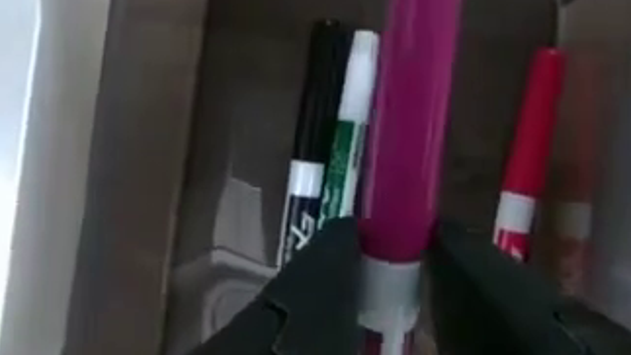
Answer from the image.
If the red marker near (528,153) should be pushed away from the magenta cap near (415,75), do the fingers go on its left or right side in the camera image?
Answer: left
If this photo were turned upside down, would the magenta cap near (415,75) show up to the left or right of the red marker near (528,153)?
Answer: right
If the two objects were actually the same size, which would look bigger in the image, the magenta cap near (415,75) or the red marker near (528,153)?
Answer: the magenta cap
In a camera frame with z pointing forward, is the z-offset from the red marker near (528,153) to the magenta cap near (415,75) negative or positive?
Answer: negative
